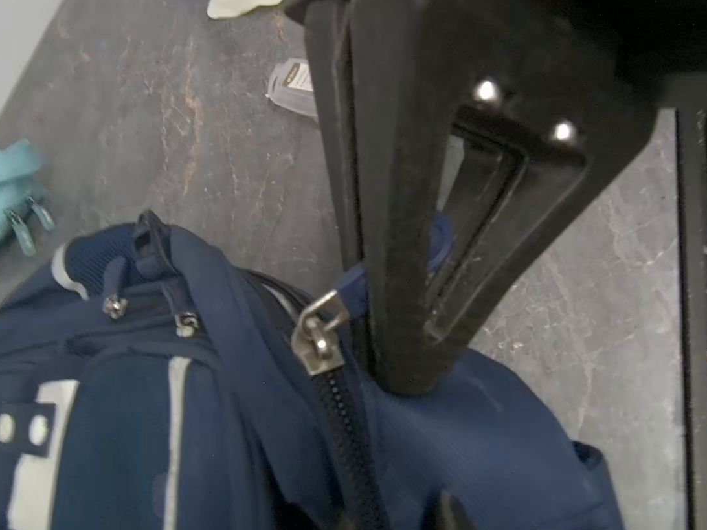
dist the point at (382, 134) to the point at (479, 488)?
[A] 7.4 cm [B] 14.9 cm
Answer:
[A]
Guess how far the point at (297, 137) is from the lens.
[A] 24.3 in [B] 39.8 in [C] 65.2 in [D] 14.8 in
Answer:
[D]
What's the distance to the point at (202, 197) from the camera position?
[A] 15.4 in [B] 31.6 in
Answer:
[A]
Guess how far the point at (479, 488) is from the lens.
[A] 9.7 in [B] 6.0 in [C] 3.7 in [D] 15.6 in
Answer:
[C]
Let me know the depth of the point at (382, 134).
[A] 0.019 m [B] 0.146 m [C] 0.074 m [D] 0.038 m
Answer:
[C]
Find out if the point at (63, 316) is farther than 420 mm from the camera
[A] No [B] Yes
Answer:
[A]
